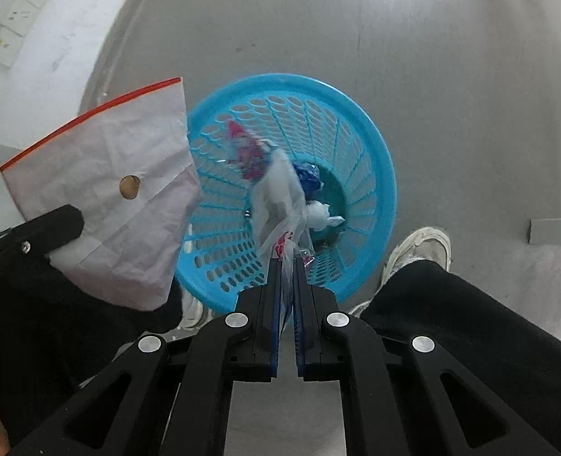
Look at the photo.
Question: Can you see whether the spot at pixel x=351, y=220 or the spot at pixel x=123, y=121 is farther from the camera?
Answer: The spot at pixel x=351, y=220

Question: Kindly provide the distance between the spot at pixel x=133, y=42 and the spot at pixel x=503, y=69.
Answer: 40.4 inches

Question: What distance is the spot at pixel x=133, y=42 from the camera at?
Answer: 24.5 inches

Question: Estimate the distance between the camera and the spot at pixel x=503, y=69.
Answer: 15.9 inches

Question: Is the distance from the camera to the spot at pixel x=155, y=300 greater than the distance to the spot at pixel x=494, y=261? (yes/no)
Answer: No

